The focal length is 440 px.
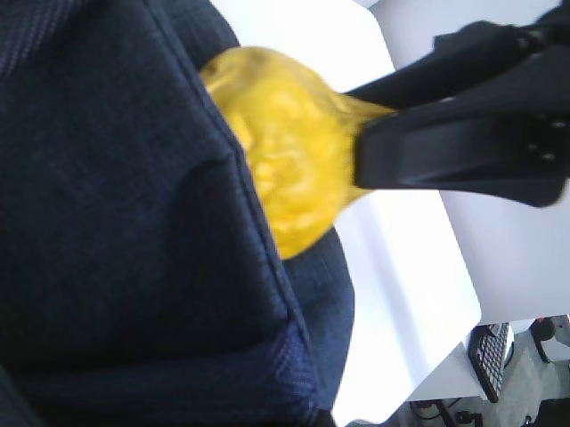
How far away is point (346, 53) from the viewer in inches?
27.39

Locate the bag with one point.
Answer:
(116,178)

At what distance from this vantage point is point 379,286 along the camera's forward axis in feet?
1.752

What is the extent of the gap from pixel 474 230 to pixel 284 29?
50.0cm

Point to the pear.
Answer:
(285, 151)

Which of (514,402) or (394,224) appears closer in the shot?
(394,224)

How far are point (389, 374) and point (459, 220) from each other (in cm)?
41.5

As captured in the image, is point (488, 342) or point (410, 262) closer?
point (410, 262)

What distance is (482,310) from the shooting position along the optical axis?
0.814m

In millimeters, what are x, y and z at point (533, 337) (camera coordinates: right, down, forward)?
(1799, 1007, 3199)

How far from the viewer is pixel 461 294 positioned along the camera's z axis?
0.728 meters

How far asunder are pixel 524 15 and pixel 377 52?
0.237 meters

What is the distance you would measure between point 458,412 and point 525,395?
1.002 meters

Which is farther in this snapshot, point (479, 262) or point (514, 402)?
point (514, 402)

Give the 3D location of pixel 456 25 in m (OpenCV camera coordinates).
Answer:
(0.300, -0.304, 0.775)

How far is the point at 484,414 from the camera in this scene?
2.158 meters

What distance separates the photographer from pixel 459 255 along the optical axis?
2.548ft

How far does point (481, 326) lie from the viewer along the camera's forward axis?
42.41 inches

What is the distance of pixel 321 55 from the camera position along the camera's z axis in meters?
0.622
